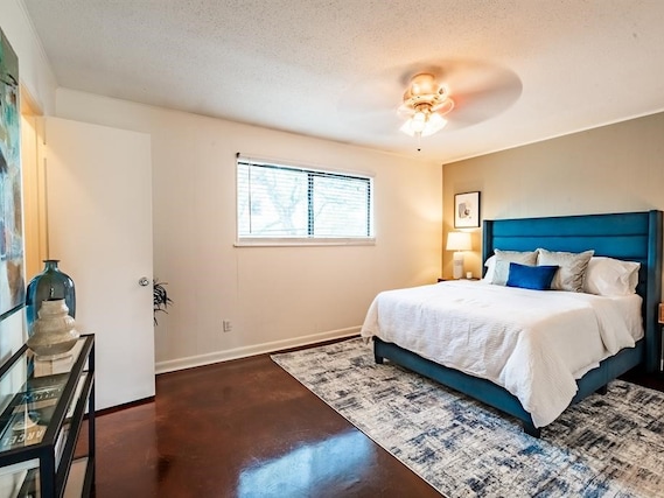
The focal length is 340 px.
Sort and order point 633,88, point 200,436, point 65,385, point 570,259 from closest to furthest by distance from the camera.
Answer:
point 65,385 → point 200,436 → point 633,88 → point 570,259

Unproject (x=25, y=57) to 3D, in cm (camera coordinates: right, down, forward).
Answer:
(-166, -104, 186)

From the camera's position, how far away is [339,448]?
203 cm

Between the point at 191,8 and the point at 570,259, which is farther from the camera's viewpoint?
the point at 570,259

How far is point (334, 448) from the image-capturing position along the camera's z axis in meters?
2.03

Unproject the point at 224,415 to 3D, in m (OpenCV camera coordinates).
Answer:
(-0.76, 1.18, 2.41)

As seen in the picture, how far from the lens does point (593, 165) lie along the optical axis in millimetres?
3539

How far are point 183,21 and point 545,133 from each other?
3.71 m

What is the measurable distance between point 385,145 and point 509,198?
5.70 ft

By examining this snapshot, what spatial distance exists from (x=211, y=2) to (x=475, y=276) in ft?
14.2

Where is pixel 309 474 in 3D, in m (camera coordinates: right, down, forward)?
(-0.12, 1.20, 1.81)

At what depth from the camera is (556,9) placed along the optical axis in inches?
68.8

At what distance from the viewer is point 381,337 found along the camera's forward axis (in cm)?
319

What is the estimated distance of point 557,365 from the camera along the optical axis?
2.05 metres

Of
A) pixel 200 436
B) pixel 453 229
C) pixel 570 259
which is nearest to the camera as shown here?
pixel 200 436

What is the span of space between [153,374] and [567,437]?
2.92 metres

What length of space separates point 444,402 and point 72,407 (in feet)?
7.45

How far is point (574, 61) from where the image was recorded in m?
2.24

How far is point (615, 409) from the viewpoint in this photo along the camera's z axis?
2388mm

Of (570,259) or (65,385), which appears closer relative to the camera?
(65,385)

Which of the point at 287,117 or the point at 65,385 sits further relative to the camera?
the point at 287,117

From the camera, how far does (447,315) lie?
2.58m

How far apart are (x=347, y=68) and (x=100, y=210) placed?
2024 mm
